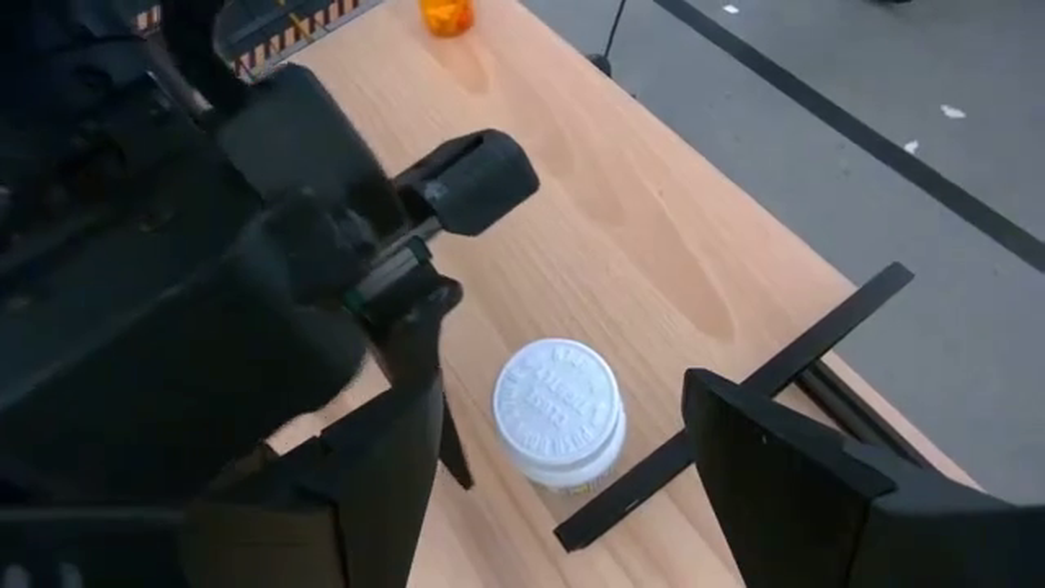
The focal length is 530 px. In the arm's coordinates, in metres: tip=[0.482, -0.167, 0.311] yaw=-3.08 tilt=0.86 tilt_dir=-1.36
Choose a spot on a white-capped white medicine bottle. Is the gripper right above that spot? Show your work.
White-capped white medicine bottle: at (557, 414)
Going straight down, the gripper lands at: (587, 458)
Error right in the picture ~ -0.009 m
Error up in the picture ~ 0.015 m
Picture right, in the arm's axes = (cos(yaw), sin(yaw)) = (cos(-3.08), sin(-3.08)) = (-0.998, -0.062)
Picture up, in the arm's axes = (-sin(yaw), cos(yaw)) = (0.062, -0.998)
Move = error right * picture right + error up * picture up = -0.009 * (-0.998, -0.062) + 0.015 * (0.062, -0.998) = (0.010, -0.014) m
New position = tip + move = (0.482, -0.167) + (0.010, -0.014) = (0.492, -0.181) m
Length of the move = sqrt(0.010**2 + (-0.014)**2) = 0.017 m
Lined up (within 0.02 m)? 0.017 < 0.02, so yes
